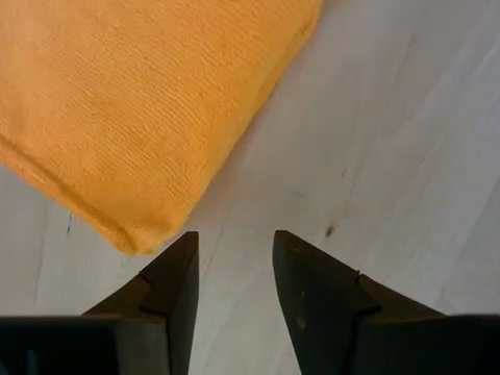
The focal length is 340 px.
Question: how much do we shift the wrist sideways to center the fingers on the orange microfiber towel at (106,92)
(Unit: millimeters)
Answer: Left by 54 mm.

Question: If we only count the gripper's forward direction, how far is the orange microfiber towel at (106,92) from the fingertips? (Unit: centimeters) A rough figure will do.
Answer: ~6 cm.

